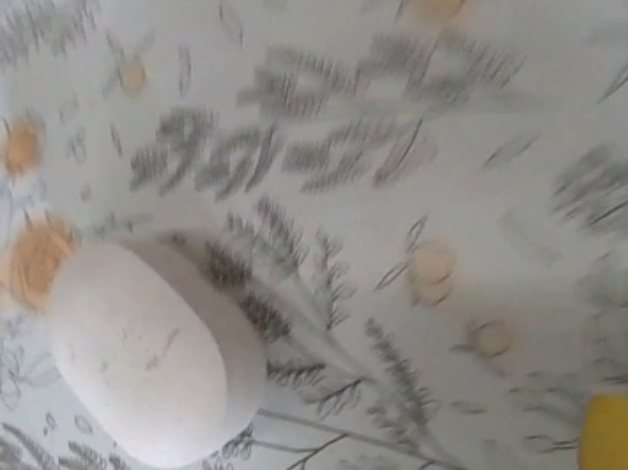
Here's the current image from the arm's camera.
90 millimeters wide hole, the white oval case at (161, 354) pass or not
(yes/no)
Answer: Yes
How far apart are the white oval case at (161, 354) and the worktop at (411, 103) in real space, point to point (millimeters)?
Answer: 80 millimeters
